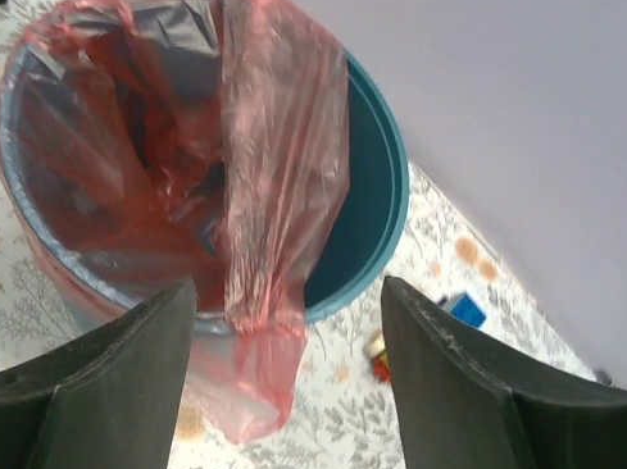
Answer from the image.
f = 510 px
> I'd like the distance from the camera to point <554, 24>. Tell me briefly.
Looking through the camera, point <554, 24> is about 21.2 inches away.
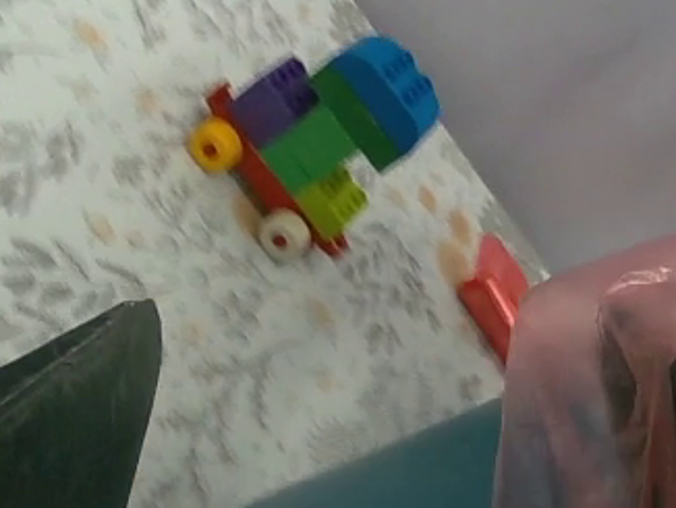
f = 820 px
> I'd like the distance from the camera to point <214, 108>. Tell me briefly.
Looking through the camera, point <214, 108> is about 18.3 inches away.
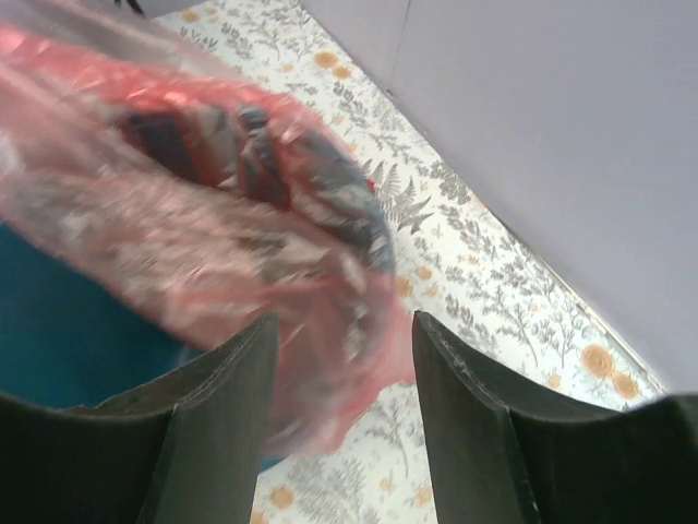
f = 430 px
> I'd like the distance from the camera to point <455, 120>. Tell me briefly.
Looking through the camera, point <455, 120> is about 23.7 inches away.
